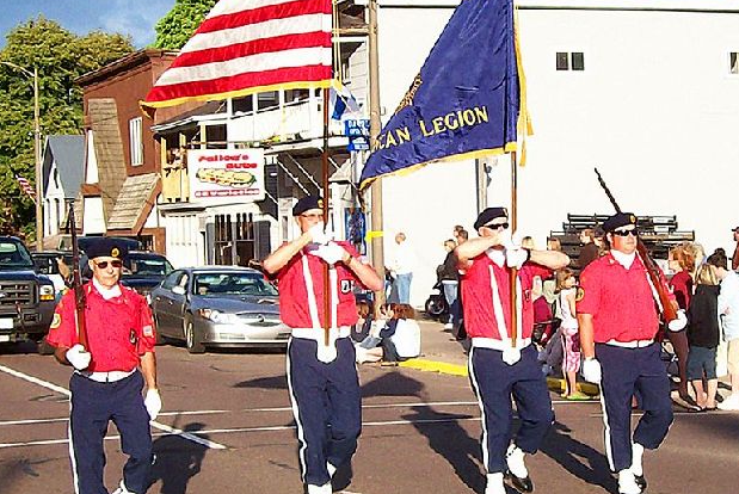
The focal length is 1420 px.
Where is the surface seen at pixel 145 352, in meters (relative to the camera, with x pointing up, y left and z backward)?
(-0.64, 1.36, -8.55)

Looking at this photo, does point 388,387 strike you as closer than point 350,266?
No

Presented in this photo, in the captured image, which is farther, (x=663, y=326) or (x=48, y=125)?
(x=48, y=125)

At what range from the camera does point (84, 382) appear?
27.4 ft

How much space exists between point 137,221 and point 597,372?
1728 inches

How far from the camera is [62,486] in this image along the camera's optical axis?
10.9 metres

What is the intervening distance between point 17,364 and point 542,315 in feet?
28.7

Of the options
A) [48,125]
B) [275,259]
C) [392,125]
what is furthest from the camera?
[48,125]

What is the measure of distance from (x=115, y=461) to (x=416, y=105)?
13.1 ft

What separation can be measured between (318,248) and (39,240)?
40703mm

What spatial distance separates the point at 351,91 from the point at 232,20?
22.8m

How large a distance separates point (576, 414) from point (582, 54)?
21379mm

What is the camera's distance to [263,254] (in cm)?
4266

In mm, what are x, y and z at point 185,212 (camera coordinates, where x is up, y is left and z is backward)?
(1165, 6297, -48463)

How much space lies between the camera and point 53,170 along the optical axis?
6738cm

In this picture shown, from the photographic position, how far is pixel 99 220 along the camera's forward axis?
6035 cm

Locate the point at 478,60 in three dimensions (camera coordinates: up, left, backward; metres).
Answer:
(1.54, -0.89, -11.64)

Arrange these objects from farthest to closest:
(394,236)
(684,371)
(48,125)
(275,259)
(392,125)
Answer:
(48,125) > (394,236) > (684,371) > (392,125) > (275,259)

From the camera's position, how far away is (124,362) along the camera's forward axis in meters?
8.38

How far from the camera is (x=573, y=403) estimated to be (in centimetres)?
1592

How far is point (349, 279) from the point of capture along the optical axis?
9041 mm

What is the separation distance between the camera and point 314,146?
3515cm

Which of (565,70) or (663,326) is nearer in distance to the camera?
(663,326)
